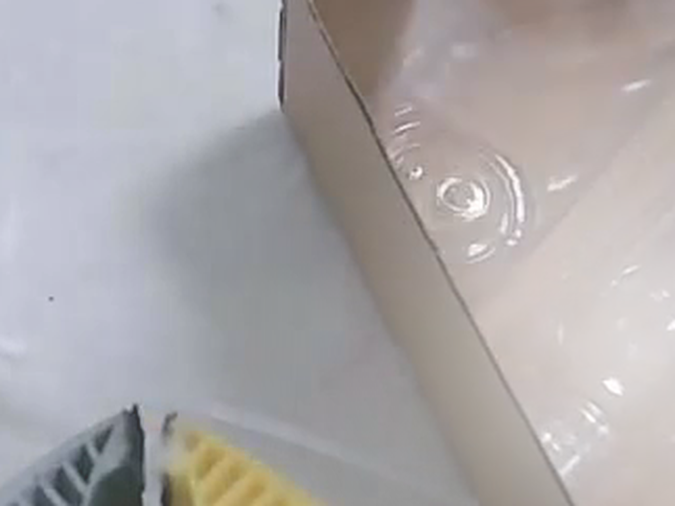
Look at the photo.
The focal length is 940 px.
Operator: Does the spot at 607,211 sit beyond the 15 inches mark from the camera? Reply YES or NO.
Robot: NO
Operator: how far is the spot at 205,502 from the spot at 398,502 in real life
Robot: approx. 3.3 inches
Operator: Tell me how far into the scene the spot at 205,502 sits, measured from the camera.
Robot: approx. 4.8 inches
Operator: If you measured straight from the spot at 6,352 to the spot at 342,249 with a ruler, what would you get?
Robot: approx. 3.1 inches
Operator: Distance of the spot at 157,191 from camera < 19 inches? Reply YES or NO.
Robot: YES
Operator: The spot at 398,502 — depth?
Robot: approx. 7.8 inches
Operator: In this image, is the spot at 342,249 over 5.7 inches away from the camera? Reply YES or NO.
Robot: YES
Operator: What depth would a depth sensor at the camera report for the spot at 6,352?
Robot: approx. 8.0 inches
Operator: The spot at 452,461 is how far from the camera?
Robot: approx. 7.9 inches
